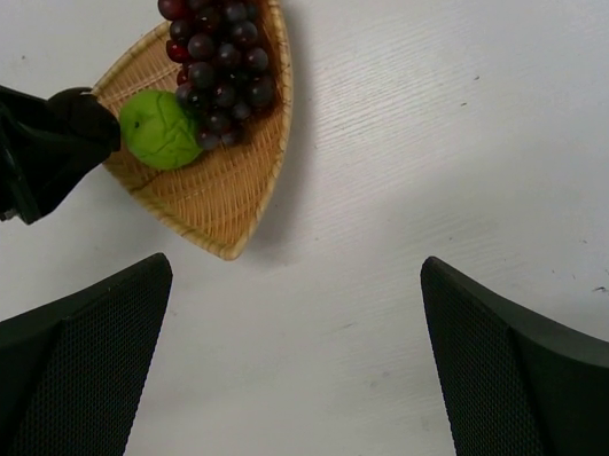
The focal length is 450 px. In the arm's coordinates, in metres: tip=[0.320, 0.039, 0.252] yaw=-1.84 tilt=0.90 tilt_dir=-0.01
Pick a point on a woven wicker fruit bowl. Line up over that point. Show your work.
Woven wicker fruit bowl: at (212, 202)
Where the gripper would land: (392, 227)
Error right in the image ≈ -0.155 m
Error up in the image ≈ 0.019 m
Image right, in the arm's axes = (cos(yaw), sin(yaw)) = (cos(-1.84), sin(-1.84)) = (-0.266, -0.964)
Image up, in the arm's axes = (-sin(yaw), cos(yaw)) = (0.964, -0.266)
Move = error right × image right + error up × image up = -0.155 × (-0.266, -0.964) + 0.019 × (0.964, -0.266) = (0.060, 0.144) m
Target = tip + move = (0.320, 0.039) + (0.060, 0.144) = (0.380, 0.183) m
Distance to move = √(0.060² + 0.144²) = 0.156 m
Lined up before the move (within 0.02 m)? 0.156 ≥ 0.02, so no
